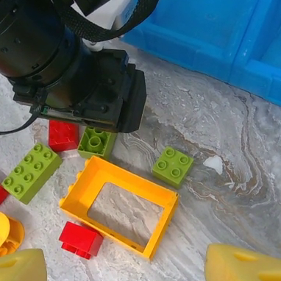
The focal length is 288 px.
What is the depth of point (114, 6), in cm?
24.1
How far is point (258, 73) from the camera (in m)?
0.283
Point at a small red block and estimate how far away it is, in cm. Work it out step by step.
Pixel: (80, 239)
Endpoints: (61, 232), (99, 248)
Apparent size = sqrt((99 - 61)^2 + (248 - 232)^2) = 41 px
Actual size: about 4.0 cm
Depth = focal length * actual size / apparent size = 288 * 4.0 / 41 = 28.1 cm
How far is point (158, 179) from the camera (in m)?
0.307
